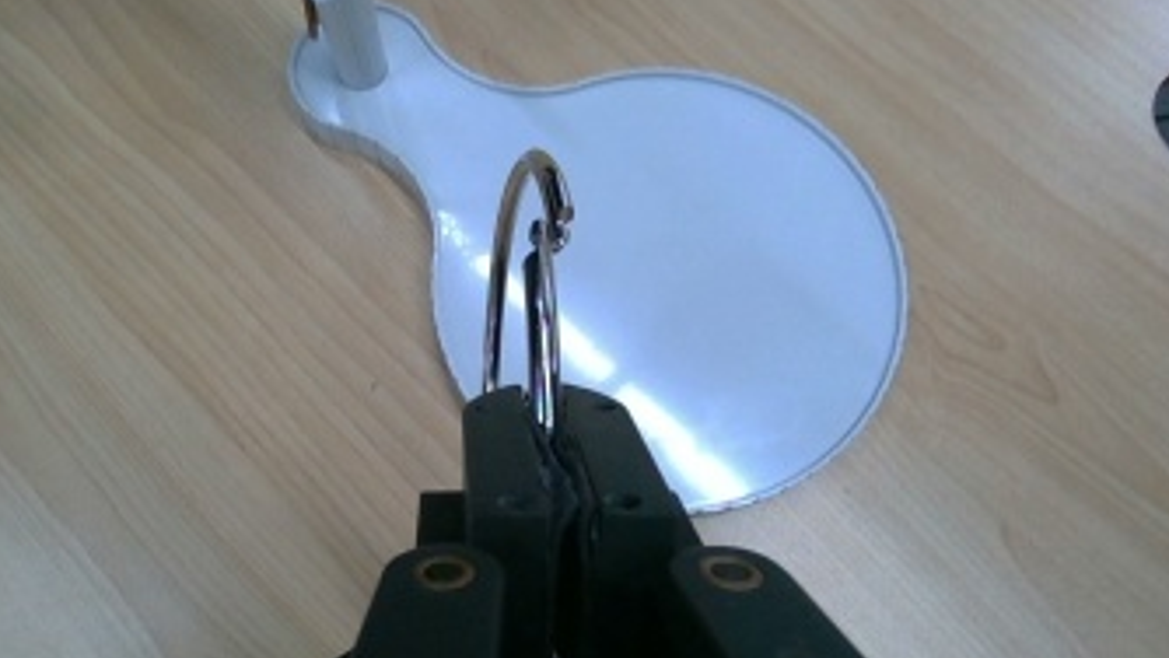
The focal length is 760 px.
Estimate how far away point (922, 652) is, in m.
0.257
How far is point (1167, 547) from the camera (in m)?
0.260
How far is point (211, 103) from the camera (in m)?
0.312
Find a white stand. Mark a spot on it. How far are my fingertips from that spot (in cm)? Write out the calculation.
Where the fingertips would meet: pixel (535, 449), depth ≈ 11.2 cm
White stand: pixel (729, 260), depth ≈ 27.6 cm
Forward = object depth - fingertip depth = 27.6 - 11.2 = 16.4 cm
Right of the fingertips ≈ 8.4 cm
Down from the fingertips ≈ -5.9 cm
Distance = √(forward² + right² + down²) = √(16.4² + 8.4² + (-5.9)²) = 19.3 cm
